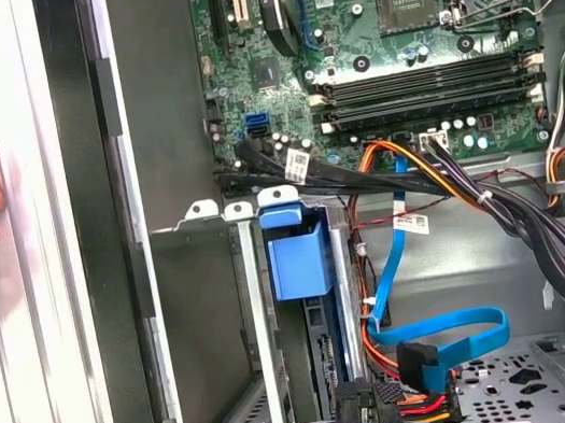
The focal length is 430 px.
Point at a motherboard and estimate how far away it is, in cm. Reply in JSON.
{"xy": [321, 65], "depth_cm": 31.4}
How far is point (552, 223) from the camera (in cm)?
23.8
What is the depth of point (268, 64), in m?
0.317
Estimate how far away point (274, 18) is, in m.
0.248
